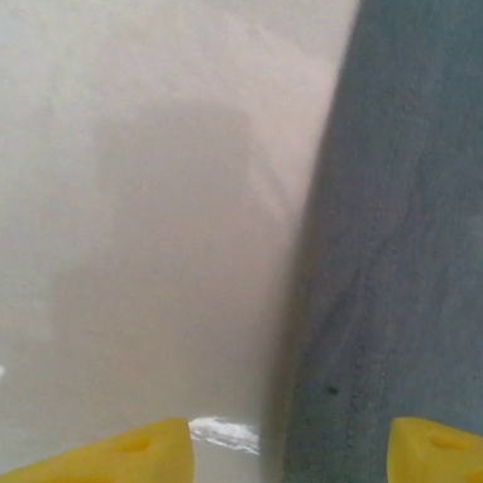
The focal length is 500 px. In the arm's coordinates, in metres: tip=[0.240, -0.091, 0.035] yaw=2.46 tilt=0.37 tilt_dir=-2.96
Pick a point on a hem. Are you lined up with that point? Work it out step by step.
Hem: at (320, 462)
Where the gripper would land: (268, 397)
Offset right in the picture ≈ 0.012 m
Offset up in the picture ≈ -0.018 m
Picture right, in the arm's axes = (cos(yaw), sin(yaw)) = (cos(2.46), sin(2.46)) = (-0.777, 0.630)
Picture up, in the arm's axes = (-sin(yaw), cos(yaw)) = (-0.630, -0.777)
Move = offset right * picture right + offset up * picture up = 0.012 * (-0.777, 0.630) + (-0.018) * (-0.630, -0.777) = (0.002, 0.022) m
Target = tip + move = (0.240, -0.091) + (0.002, 0.022) = (0.242, -0.069) m
Length of the move = sqrt(0.002^2 + 0.022^2) = 0.022 m
Lined up (within 0.02 m)? 0.022 >= 0.02, so no
